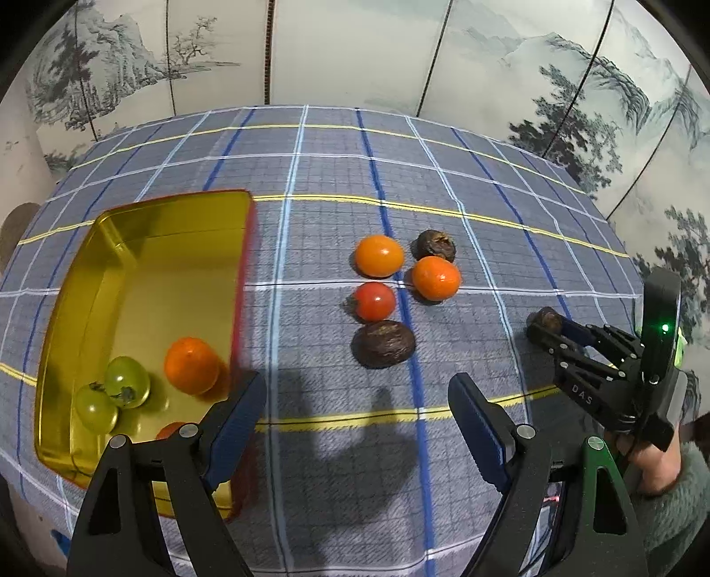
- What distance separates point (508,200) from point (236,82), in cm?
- About 87.6 cm
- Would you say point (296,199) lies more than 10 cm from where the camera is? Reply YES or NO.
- YES
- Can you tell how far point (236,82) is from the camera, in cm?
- About 61.3 cm
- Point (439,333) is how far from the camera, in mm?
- About 211 mm
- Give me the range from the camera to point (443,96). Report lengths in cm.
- About 66.6 cm
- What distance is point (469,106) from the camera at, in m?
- About 0.673 m
